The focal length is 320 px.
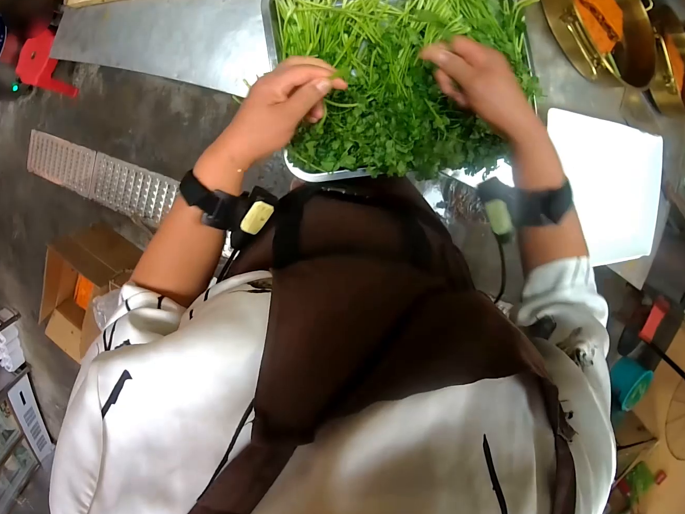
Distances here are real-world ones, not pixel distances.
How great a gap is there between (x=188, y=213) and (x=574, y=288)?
392mm

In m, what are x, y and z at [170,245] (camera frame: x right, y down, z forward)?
(-0.162, -0.008, 0.273)

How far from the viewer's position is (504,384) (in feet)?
0.512

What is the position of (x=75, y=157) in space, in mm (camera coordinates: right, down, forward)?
(-1310, -471, 1121)

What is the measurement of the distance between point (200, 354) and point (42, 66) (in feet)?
5.091

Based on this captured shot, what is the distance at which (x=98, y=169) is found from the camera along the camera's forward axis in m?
1.165

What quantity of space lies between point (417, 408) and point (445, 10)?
0.463 meters

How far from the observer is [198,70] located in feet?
1.274

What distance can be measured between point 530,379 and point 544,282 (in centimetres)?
17.2

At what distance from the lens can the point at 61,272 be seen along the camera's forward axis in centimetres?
98.6

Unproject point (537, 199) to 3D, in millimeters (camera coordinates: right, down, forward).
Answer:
(193, -51, 269)

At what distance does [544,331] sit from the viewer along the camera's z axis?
277mm

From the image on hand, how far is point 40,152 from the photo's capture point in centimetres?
110.7

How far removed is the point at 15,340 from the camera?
1.405 metres

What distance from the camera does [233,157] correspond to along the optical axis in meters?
0.267

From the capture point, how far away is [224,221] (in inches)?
11.87
